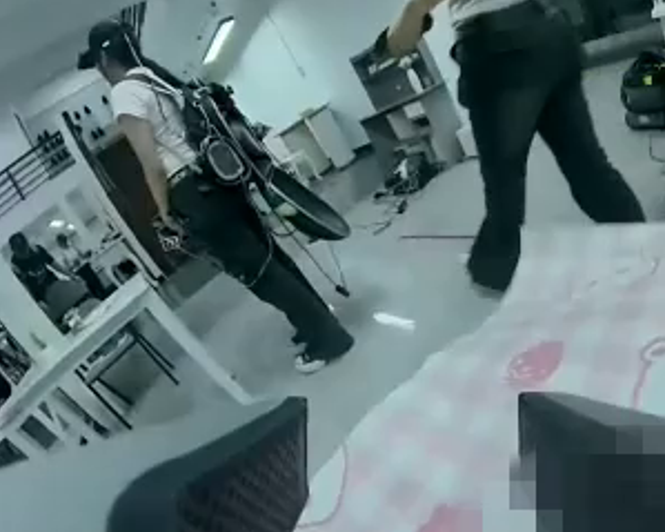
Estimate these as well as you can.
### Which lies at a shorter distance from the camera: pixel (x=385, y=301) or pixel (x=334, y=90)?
pixel (x=385, y=301)

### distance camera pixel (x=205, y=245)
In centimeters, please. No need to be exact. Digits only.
126

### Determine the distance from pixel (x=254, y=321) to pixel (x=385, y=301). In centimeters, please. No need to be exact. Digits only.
107

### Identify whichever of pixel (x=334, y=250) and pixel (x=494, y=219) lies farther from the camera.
pixel (x=334, y=250)

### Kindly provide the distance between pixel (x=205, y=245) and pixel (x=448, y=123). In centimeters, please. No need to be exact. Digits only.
242

